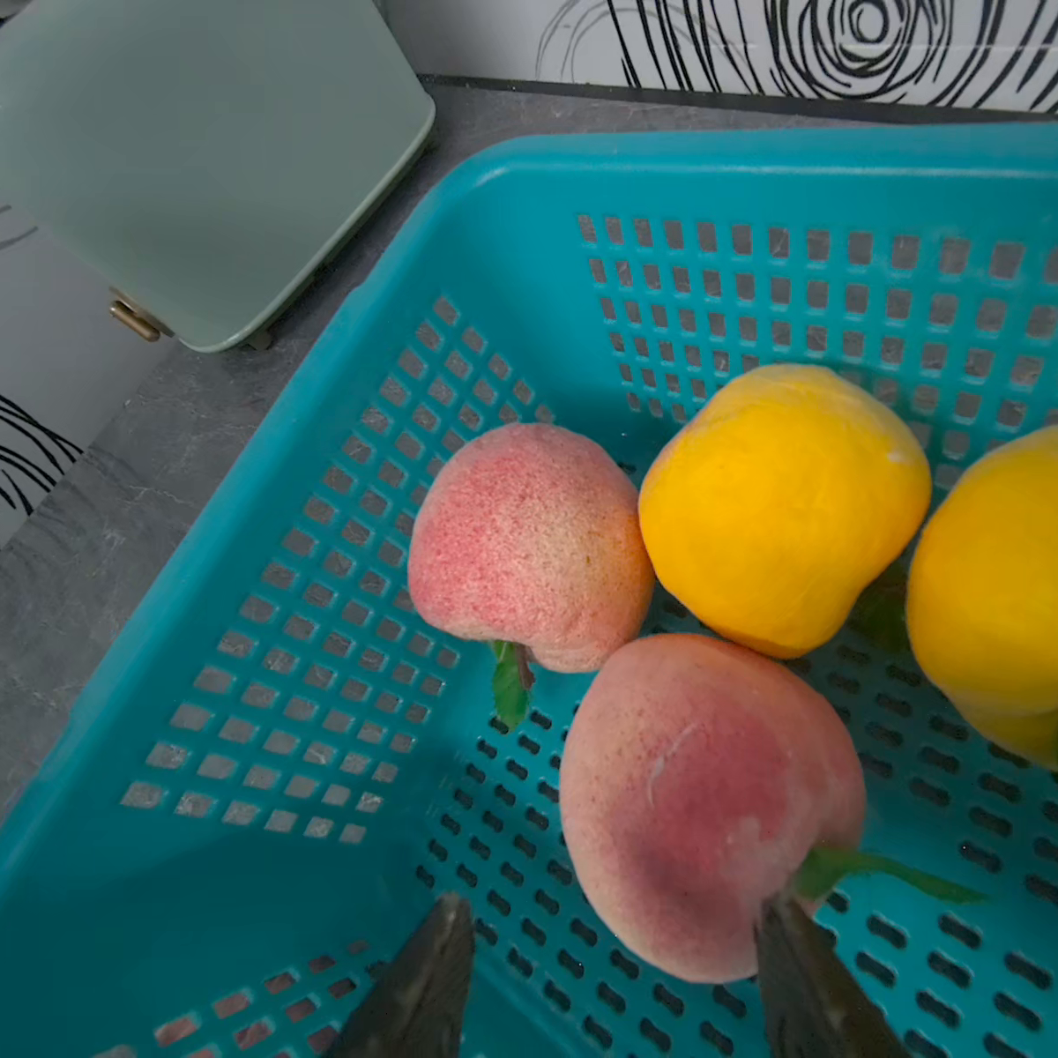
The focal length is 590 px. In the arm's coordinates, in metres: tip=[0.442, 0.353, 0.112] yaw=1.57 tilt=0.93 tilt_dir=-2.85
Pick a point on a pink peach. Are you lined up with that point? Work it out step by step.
Pink peach: pixel (699, 795)
Going straight down, the gripper lands at: (671, 852)
Error right in the image: about 0.006 m
Error up in the image: about 0.011 m
Image right, in the arm's axes = (cos(yaw), sin(yaw)) = (cos(1.57), sin(1.57)) = (0.001, 1.000)
Image up, in the arm's axes = (-sin(yaw), cos(yaw)) = (-1.000, 0.001)
Move = error right * image right + error up * image up = 0.006 * (0.001, 1.000) + 0.011 * (-1.000, 0.001) = (-0.011, 0.006) m
Target = tip + move = (0.442, 0.353) + (-0.011, 0.006) = (0.431, 0.359) m
Length of the move = sqrt((-0.011)^2 + 0.006^2) = 0.013 m
Lined up (within 0.02 m)? 0.013 < 0.02, so yes
